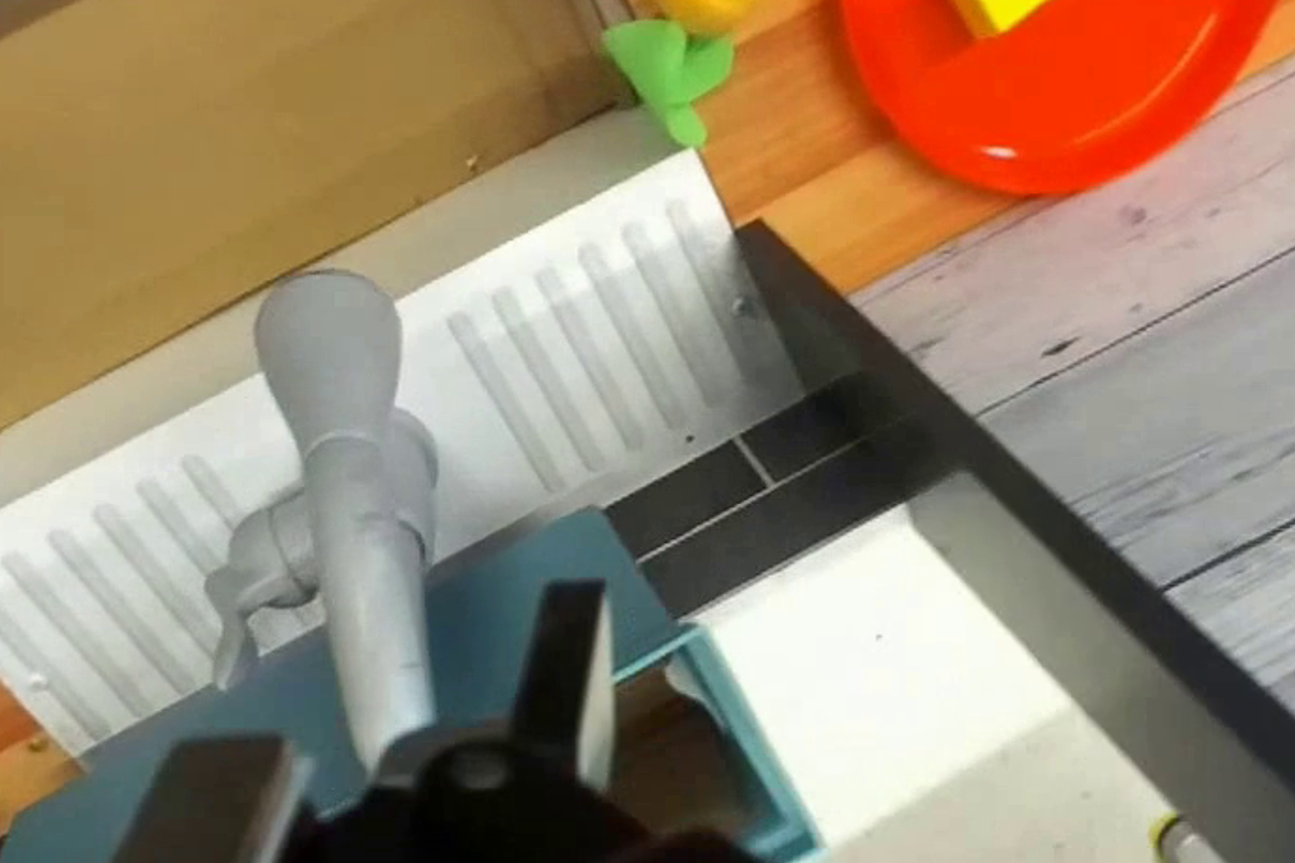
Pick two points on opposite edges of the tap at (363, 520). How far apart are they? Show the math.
Real span: about 6.4 cm
Edge pixels: (245, 519), (433, 521)
Span in pixels = sqrt((433 - 245)^2 + (521 - 519)^2) = 188 px
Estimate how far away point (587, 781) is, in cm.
12.4
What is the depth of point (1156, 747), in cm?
32.7
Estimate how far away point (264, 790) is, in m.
0.108
